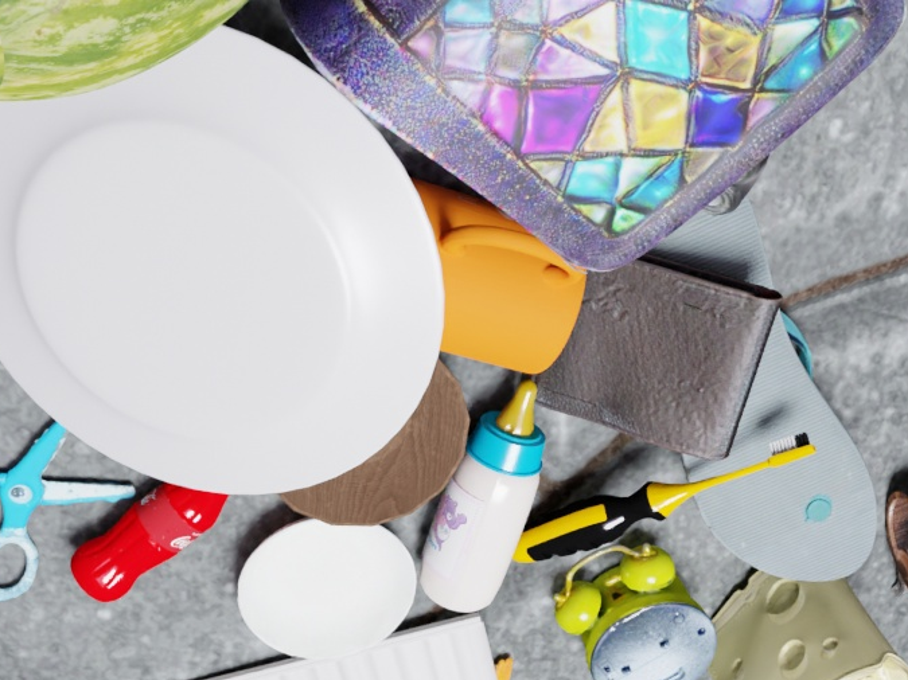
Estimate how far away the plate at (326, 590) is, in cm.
73.1
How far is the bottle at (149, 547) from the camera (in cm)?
68.1
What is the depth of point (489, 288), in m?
0.564
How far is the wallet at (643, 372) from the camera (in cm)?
66.5
